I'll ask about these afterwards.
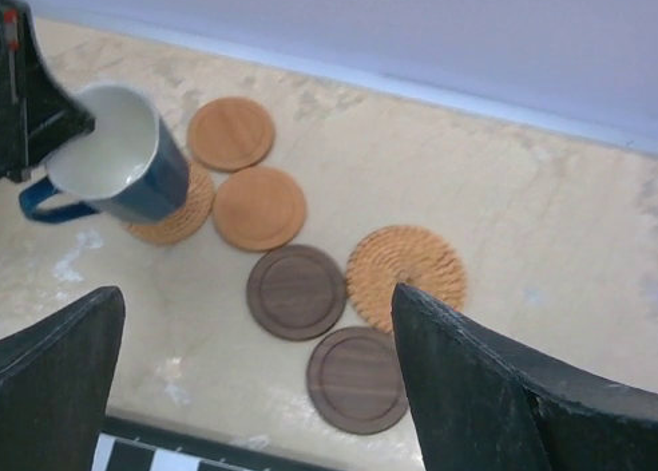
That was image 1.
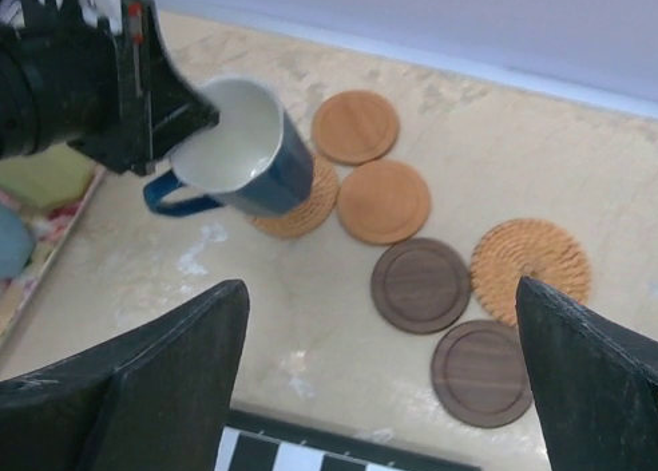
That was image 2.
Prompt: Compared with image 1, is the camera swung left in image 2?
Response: yes

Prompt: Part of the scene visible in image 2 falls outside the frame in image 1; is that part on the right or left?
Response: left

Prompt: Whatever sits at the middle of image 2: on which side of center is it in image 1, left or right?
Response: left

